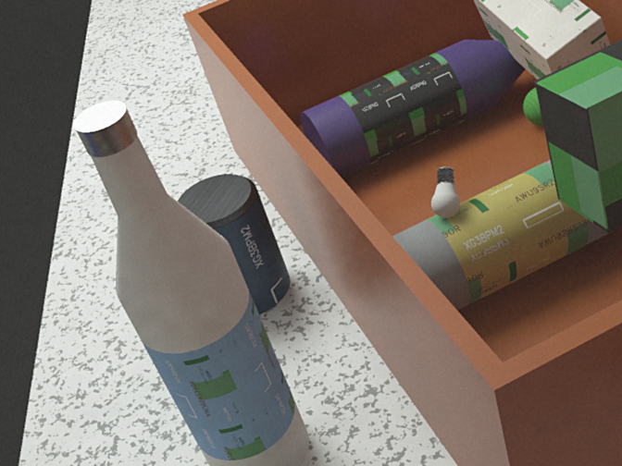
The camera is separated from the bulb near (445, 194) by 69.7 cm.
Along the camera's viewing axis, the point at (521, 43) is 85.0 cm out.
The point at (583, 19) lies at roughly 81.0 cm from the camera.
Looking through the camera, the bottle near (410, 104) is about 88.4 cm away.
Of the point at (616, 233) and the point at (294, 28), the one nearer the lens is the point at (616, 233).
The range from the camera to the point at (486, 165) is 87.6 cm.
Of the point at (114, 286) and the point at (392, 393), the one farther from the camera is the point at (114, 286).
